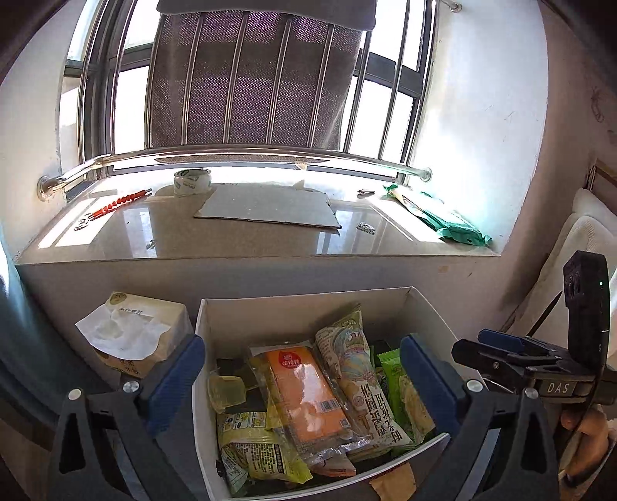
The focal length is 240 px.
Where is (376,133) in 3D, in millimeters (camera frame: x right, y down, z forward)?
(246, -450, 684)

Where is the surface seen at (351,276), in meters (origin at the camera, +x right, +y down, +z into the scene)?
(0.078, 0.015, 0.388)

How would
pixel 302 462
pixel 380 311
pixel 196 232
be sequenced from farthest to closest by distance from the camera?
pixel 196 232 > pixel 380 311 > pixel 302 462

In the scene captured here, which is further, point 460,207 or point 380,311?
point 460,207

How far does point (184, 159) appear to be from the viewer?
599 millimetres

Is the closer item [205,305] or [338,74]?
[205,305]

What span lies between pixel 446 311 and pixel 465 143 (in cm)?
56.4

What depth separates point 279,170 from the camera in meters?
0.744

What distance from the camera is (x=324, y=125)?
0.641 meters

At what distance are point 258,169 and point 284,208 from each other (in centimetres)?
33.5

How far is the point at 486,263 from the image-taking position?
0.511 meters

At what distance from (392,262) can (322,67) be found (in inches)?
23.51

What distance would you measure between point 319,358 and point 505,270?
0.729m

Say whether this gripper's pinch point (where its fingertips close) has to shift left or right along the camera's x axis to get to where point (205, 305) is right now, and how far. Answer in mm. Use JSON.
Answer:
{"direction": "left", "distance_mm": 107}

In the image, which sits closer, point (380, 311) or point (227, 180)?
point (380, 311)

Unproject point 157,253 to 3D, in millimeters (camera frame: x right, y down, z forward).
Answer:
(-214, -20, 297)

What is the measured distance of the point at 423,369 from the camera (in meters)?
0.082

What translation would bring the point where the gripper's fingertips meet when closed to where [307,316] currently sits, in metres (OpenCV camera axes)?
(0.004, 0.026, 0.157)

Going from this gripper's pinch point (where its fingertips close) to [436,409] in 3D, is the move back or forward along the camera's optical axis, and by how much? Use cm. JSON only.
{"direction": "back", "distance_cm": 6.3}

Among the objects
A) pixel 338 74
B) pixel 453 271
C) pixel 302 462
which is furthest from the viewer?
pixel 338 74

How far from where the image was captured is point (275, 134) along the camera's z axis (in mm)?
626

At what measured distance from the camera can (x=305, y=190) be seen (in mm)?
596

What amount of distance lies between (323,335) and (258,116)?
623mm

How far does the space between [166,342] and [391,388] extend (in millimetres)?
262

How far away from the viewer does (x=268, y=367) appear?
0.800 feet

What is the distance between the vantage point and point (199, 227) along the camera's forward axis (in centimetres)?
37.5

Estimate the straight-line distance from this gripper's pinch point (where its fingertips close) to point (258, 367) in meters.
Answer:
0.149
